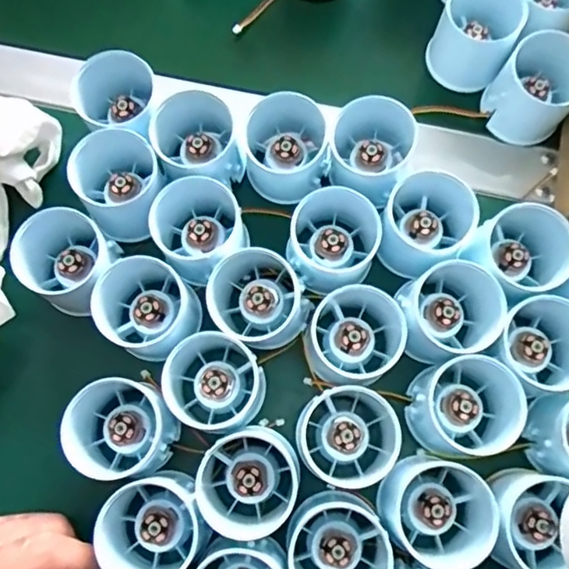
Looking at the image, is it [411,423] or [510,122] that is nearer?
[411,423]

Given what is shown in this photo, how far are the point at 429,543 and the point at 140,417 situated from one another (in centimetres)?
18.1

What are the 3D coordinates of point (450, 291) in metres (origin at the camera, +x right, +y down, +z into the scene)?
(0.103, 0.004, 0.356)

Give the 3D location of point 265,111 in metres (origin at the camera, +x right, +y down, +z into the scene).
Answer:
(-0.012, -0.112, 0.369)

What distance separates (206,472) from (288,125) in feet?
0.741

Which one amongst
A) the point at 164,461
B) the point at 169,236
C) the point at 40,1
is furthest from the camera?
the point at 40,1

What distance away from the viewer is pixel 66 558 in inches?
10.95

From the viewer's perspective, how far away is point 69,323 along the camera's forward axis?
36.7 centimetres

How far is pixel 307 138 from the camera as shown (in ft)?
1.257

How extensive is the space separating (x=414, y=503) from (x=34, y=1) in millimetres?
1247

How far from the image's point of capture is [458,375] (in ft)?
1.127

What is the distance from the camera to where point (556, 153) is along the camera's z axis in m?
0.387

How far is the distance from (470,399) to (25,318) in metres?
0.271

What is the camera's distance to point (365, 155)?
35.6cm

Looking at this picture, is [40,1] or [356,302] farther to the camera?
[40,1]

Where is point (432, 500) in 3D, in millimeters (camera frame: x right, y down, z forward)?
(79, 116, 305)

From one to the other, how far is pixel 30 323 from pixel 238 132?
17.5cm

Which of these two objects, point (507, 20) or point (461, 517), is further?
point (507, 20)

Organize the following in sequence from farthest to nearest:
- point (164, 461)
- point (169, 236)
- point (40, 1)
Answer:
1. point (40, 1)
2. point (169, 236)
3. point (164, 461)

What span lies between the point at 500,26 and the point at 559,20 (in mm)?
36

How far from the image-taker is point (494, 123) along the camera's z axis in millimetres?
393

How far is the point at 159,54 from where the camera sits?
0.957m

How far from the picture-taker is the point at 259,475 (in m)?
0.312
